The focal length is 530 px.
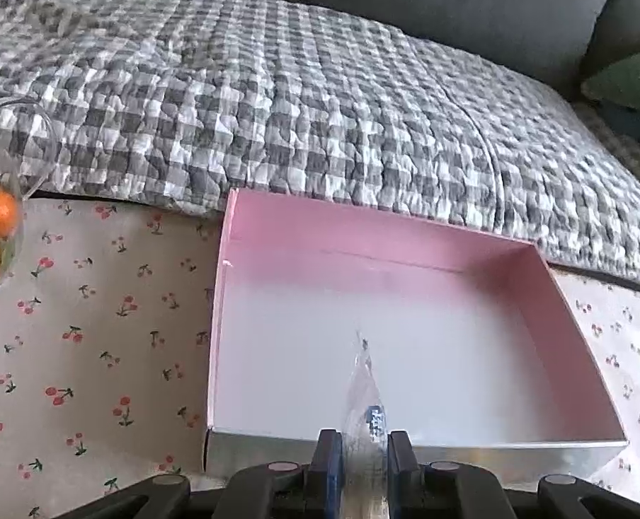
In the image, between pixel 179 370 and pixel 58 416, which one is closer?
pixel 58 416

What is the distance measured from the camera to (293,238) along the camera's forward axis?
0.394 meters

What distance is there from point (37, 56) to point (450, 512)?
0.522 m

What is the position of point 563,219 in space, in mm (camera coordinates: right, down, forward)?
(228, -42, 460)

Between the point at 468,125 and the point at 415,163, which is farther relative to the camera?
the point at 468,125

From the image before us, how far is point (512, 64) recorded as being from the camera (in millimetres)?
817

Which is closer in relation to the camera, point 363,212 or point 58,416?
point 58,416

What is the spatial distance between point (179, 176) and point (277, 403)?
185 mm

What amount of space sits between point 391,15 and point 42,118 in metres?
0.585

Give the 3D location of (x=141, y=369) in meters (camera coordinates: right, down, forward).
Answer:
(-0.105, 0.062, 0.292)

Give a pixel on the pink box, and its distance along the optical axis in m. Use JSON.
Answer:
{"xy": [572, 327], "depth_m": 0.345}

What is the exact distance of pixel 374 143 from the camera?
43.1 centimetres

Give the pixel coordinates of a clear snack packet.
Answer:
(364, 406)

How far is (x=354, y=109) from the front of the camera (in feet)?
1.499

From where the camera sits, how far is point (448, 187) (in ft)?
1.410

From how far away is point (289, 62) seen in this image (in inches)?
20.33

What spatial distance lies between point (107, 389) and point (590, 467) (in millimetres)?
297

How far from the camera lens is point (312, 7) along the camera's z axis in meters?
0.745

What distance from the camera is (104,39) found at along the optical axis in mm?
462
